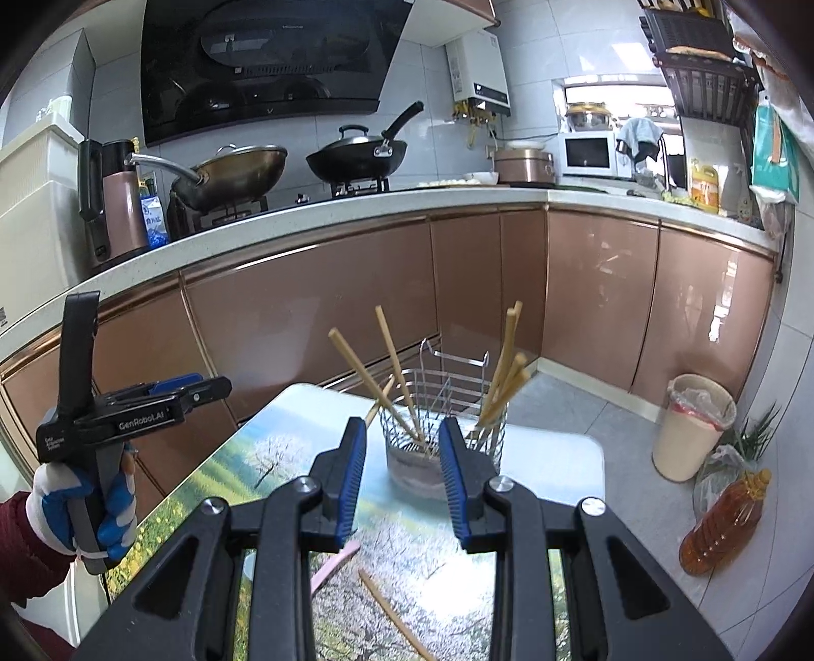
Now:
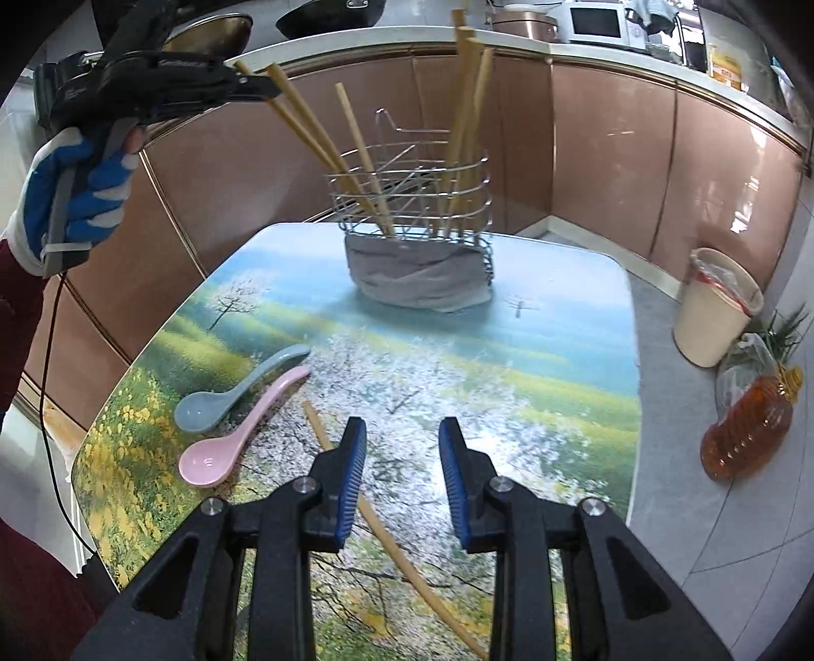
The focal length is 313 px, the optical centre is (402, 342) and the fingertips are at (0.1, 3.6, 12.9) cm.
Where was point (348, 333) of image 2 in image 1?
[387, 516]
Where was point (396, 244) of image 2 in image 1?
[430, 460]
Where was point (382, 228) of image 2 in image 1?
[422, 449]
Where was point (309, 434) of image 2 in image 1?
[365, 592]
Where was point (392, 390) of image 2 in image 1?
[426, 563]
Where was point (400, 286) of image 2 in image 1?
[431, 489]
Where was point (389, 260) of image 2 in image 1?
[425, 472]
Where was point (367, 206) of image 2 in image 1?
[409, 432]
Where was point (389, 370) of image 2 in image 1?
[422, 548]
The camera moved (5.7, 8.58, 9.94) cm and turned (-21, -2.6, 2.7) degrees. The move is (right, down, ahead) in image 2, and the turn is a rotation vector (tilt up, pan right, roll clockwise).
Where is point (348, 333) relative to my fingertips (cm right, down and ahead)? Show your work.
Same point in image 1: (387, 516)
Lens distortion: noticeable, but triangulation still works here
Corrected for the turn = (387, 516) rotated by (21, 2.6, -2.7) degrees = (407, 386)
Disparity in x = 407 - 348 = 59 px
Pixels from centre = 407 - 402 = 5 px
Depth = (focal length * move right - pixels from centre * move ahead) / disparity = (313 * 5.7 - 5 * 9.94) / 59 = (1784.1 - 49.7) / 59 = 1734.4 / 59 = 29.4 cm
Right of the camera = (x - centre x) * depth / focal length = (348 - 402) * 29.4 / 313 = -5.1 cm
Down from the camera = (y - centre y) * depth / focal length = (333 - 342) * 29.4 / 313 = -0.8 cm
From the fingertips = (right, down, depth) - fingertips = (-5.1, -0.8, 29.4) - (0.1, 3.6, 12.9) = (-5.2, -4.4, 16.5) cm
Between the fingers? no
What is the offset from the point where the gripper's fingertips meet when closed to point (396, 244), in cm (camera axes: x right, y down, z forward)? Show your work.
Same point in image 1: (430, 460)
Lens distortion: too large to triangulate
Depth ~ 24.7 cm
Right of the camera ~ -0.5 cm
Down from the camera ~ -8.0 cm
From the fingertips = (right, down, depth) - fingertips = (-0.5, -8.0, 24.7) - (0.1, 3.6, 12.9) = (-0.6, -11.6, 11.8) cm
Between the fingers? no
